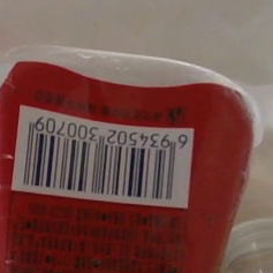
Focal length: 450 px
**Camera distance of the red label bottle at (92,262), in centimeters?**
6.4 cm.

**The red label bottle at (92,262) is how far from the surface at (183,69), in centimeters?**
3.1 cm.

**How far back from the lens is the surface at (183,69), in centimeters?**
6.9 cm.

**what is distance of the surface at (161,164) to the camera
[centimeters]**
6.6 cm.

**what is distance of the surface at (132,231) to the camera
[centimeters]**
6.5 cm.

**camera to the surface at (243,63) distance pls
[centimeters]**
33.2 cm.

